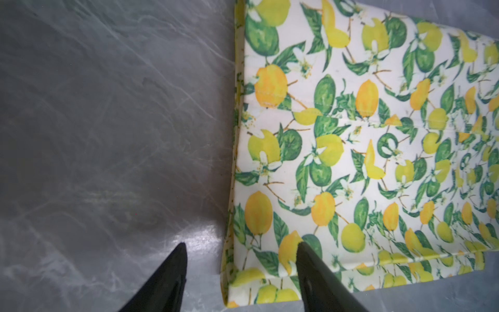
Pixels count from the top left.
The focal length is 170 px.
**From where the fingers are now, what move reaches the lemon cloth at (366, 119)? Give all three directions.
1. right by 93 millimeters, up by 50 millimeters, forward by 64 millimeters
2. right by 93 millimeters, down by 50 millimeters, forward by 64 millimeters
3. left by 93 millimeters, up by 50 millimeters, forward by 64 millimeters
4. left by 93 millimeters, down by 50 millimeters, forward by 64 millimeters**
1

